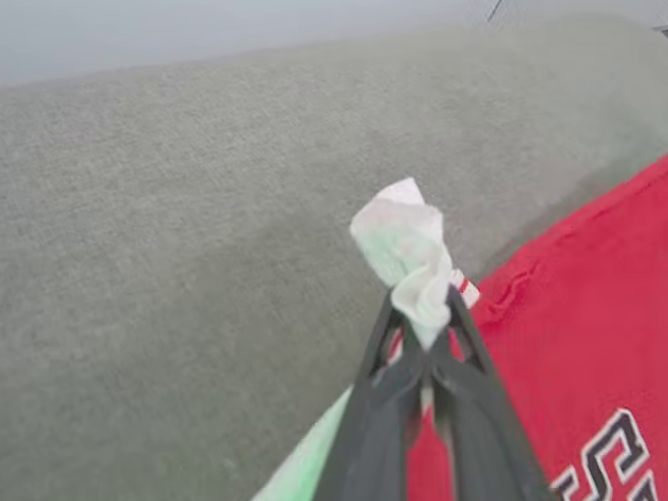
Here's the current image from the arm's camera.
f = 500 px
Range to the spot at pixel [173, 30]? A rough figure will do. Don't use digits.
Four hundred eight millimetres.

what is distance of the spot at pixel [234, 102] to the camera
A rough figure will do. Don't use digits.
Two hundred ninety-two millimetres.

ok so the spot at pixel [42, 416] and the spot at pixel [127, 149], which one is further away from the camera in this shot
The spot at pixel [127, 149].

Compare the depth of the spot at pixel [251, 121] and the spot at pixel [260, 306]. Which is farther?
The spot at pixel [251, 121].

